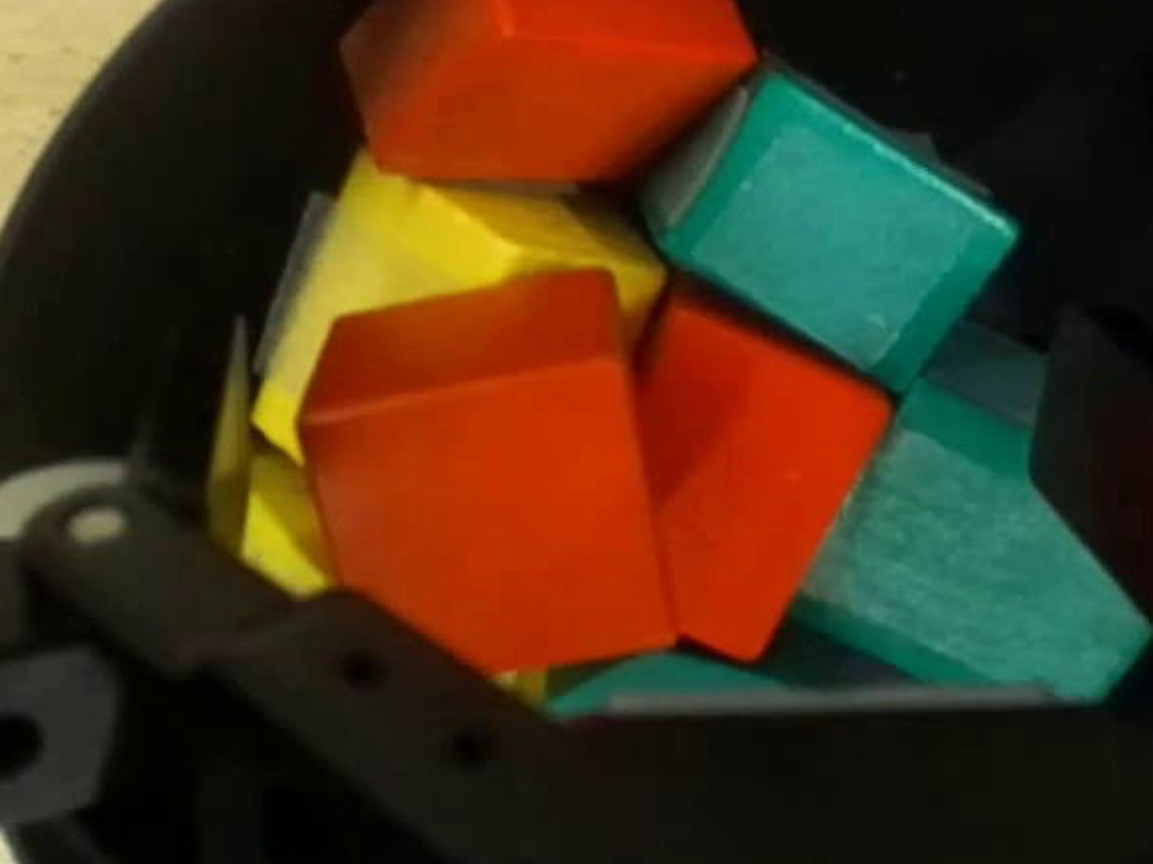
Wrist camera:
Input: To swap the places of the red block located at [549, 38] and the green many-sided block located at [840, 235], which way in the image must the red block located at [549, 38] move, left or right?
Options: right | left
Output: right
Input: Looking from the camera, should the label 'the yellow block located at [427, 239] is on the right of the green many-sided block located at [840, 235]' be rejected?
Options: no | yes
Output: yes
